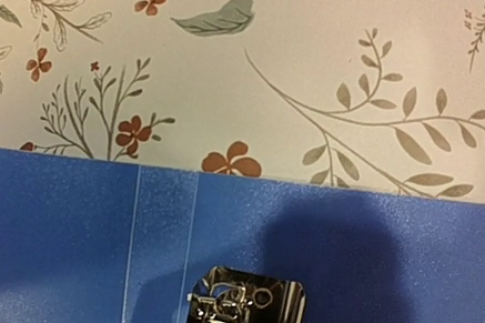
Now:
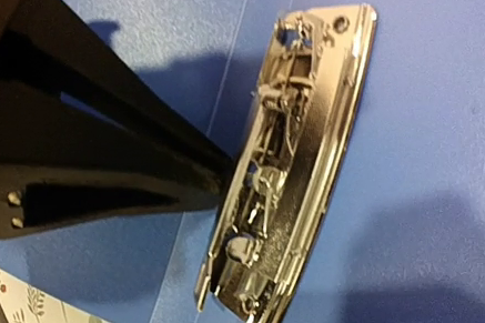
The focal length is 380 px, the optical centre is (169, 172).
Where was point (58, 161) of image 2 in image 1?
out of view
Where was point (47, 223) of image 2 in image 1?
out of view
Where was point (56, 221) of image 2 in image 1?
out of view
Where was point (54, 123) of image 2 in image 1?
out of view
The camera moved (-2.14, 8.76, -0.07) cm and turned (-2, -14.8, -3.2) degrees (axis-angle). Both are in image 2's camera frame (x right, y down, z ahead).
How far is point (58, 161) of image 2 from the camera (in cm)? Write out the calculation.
Same point in image 1: out of view, so can't triangulate
Depth by eye ≈ 8.0 cm
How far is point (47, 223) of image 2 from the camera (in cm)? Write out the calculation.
Same point in image 1: out of view, so can't triangulate
Depth by eye ≈ 11.5 cm
